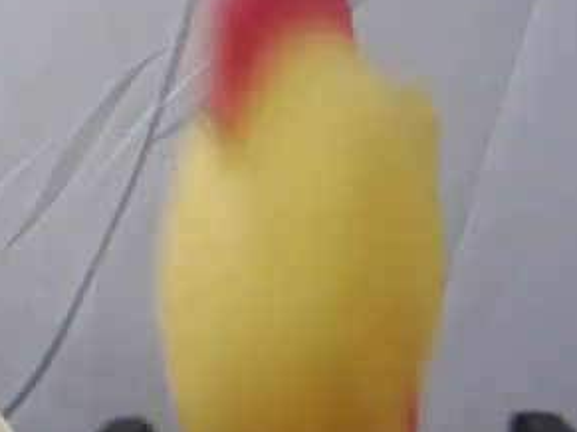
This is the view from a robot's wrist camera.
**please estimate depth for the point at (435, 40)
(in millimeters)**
392mm

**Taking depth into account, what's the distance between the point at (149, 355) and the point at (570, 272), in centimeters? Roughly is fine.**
20cm

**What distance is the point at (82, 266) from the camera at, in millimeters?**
469mm

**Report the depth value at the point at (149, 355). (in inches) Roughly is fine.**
19in

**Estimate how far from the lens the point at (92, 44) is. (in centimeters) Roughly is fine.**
43cm

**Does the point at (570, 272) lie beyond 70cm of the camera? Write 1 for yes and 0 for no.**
0

